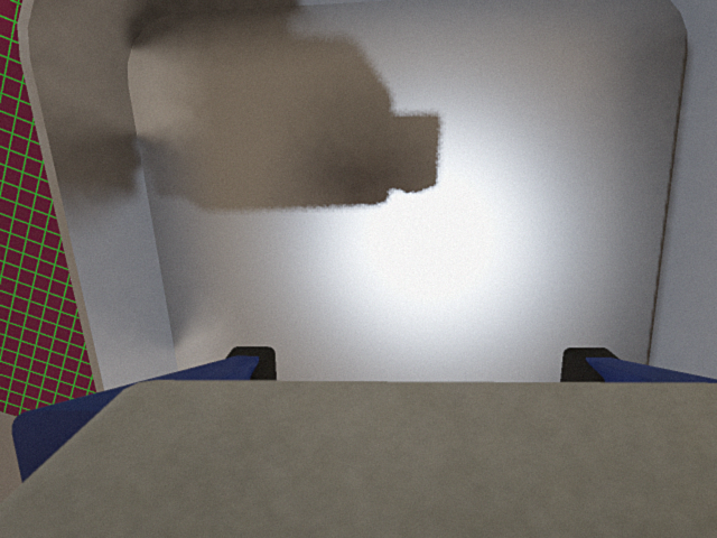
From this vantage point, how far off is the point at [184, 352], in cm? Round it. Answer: ~25 centimetres
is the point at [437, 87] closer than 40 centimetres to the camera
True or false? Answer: True
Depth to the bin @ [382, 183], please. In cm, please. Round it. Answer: ~23 centimetres
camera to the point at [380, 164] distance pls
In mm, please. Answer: ~227 millimetres
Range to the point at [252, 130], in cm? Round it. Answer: ~22 centimetres
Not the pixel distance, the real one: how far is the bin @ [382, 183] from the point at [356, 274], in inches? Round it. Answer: ~2 inches
